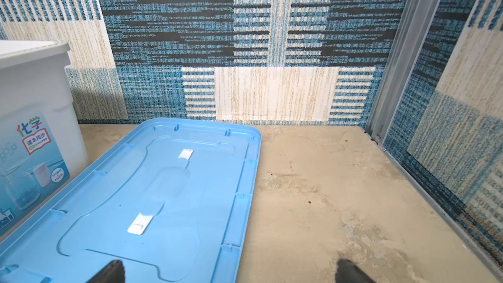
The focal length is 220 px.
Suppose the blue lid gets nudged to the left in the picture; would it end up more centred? no
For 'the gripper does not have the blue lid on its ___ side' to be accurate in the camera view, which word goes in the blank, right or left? right
